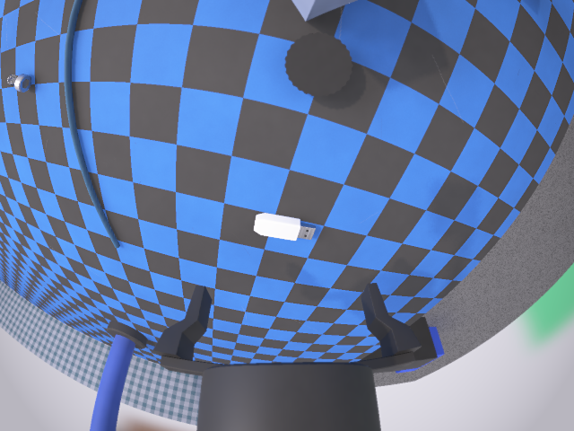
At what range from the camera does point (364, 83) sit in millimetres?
116

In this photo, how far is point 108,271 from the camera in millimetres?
236

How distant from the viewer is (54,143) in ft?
0.42

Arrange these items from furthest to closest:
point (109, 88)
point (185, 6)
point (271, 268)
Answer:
point (271, 268) > point (109, 88) > point (185, 6)

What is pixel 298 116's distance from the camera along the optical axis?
131mm

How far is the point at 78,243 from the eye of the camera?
20.7 cm

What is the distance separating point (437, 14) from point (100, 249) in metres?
0.36

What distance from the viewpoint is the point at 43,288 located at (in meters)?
0.32

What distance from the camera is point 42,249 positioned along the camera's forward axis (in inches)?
8.81

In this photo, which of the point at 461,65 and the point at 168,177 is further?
the point at 168,177

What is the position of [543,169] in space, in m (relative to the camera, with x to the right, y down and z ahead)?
(0.261, -0.047, 0.135)

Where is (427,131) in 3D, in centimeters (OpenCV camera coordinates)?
(9.3, -5.6, 13.1)

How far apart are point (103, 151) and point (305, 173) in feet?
0.51

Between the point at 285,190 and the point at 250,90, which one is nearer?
the point at 250,90

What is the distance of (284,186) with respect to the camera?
0.16 metres

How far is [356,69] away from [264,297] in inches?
8.96

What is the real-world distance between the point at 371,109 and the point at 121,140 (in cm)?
17.1
